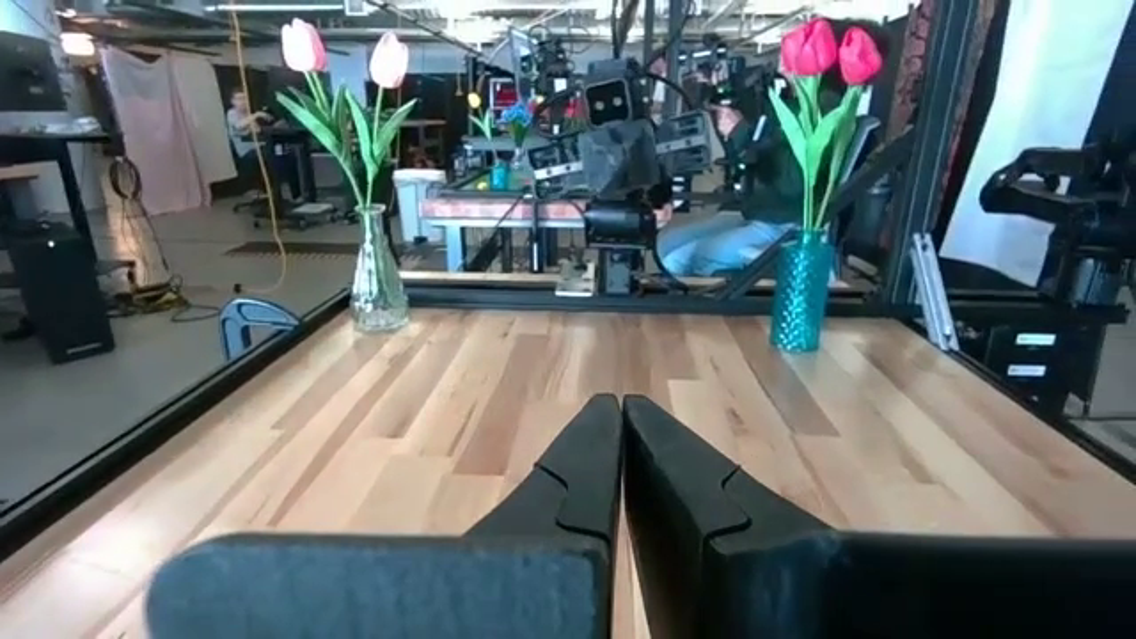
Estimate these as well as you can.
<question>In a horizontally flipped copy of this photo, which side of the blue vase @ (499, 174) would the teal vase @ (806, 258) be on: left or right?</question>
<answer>left</answer>
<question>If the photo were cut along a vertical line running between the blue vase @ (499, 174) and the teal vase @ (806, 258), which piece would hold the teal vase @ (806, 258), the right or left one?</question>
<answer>right</answer>
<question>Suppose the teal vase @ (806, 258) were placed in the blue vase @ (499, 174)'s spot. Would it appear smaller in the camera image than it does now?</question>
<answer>yes</answer>
